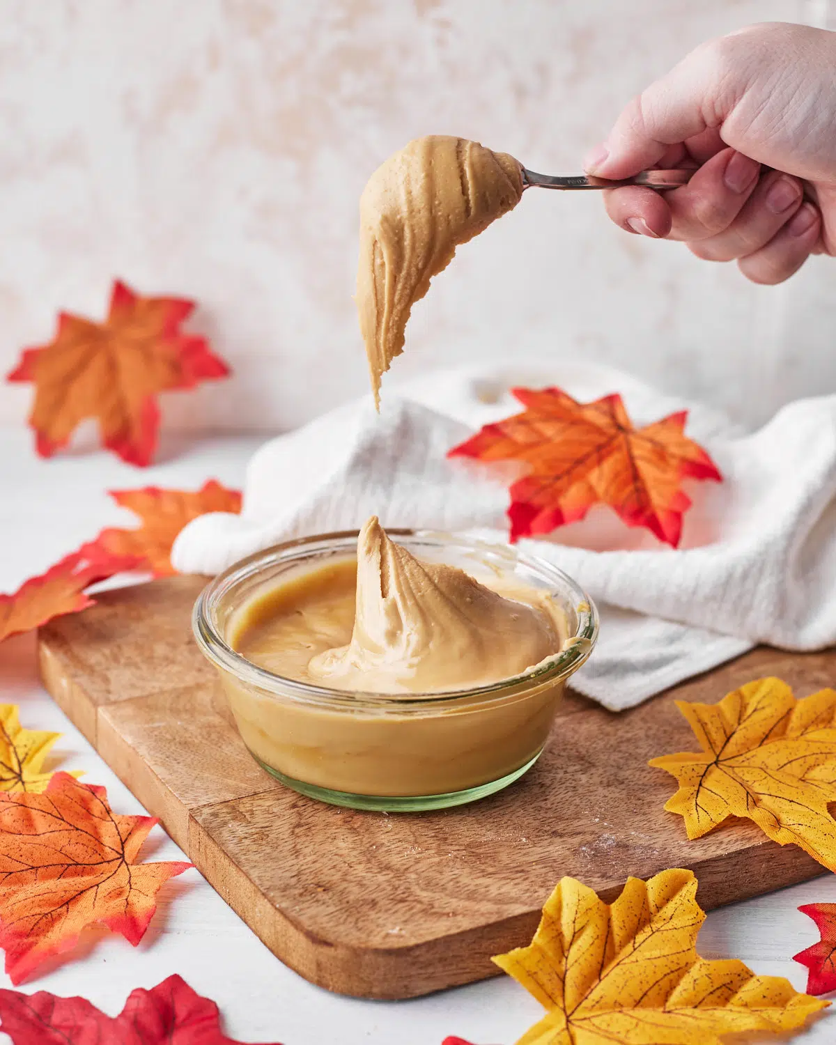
**Question:** Say the depth of the clear glass dish. [centimeters]
**Answer:** around 55.7 centimeters

**Question:** Give the depth of the rim of glass bowl relative to the camera. [centimeters]
**Answer:** around 55.3 centimeters

**Question:** Determine whether the metal spoon is positioned farther from the camera than the wooden cutting board. Reply YES or NO.
**Answer:** YES

**Question:** What's the camera depth reading for the spot at pixel (768,219), in centimeters?
**Answer:** around 71.9 centimeters

**Question:** From the camera's point of view, is the spot at pixel (768,715) more than 49 centimeters away? Reply YES or NO.
**Answer:** YES

**Question:** depth from camera for the spot at pixel (500,887)
[centimeters]
**Answer:** around 54.4 centimeters

**Question:** Let me know the depth of the spot at pixel (641,766). [centimeters]
**Answer:** around 60.8 centimeters

